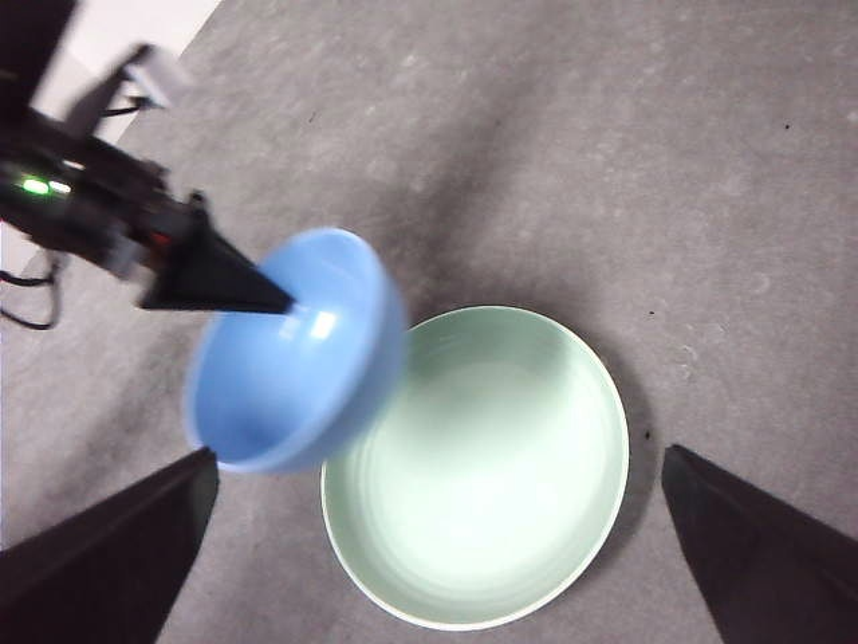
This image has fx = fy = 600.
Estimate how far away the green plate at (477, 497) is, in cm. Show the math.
Physical span ≈ 19.3 cm
Edges: (393, 613), (573, 335)
Apparent span = √((573 - 393)² + (613 - 335)²) = 331 px
Distance from the camera = focal length · physical span / apparent span = 600 · 19.3 / 331 = 35.0 cm
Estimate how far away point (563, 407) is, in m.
0.376
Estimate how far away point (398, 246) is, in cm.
51.1
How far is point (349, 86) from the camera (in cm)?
65.4
